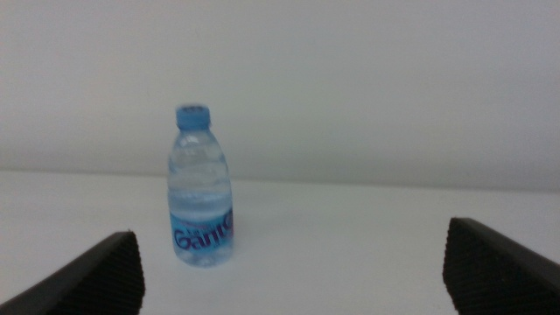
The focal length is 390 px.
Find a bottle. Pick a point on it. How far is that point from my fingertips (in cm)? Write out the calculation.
Where the fingertips would meet: at (298, 266), depth ≈ 11.9 cm
Bottle: at (199, 187), depth ≈ 39.0 cm
Forward = object depth − fingertip depth = 39.0 − 11.9 = 27.1 cm
Right of the fingertips ≈ -8.0 cm
Down from the fingertips ≈ -0.4 cm
Straight-line distance = √(forward² + right² + down²) = √(27.1² + (-8.0)² + (-0.4)²) = 28.3 cm
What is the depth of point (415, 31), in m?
0.574
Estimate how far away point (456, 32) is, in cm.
57.3
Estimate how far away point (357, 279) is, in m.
0.414
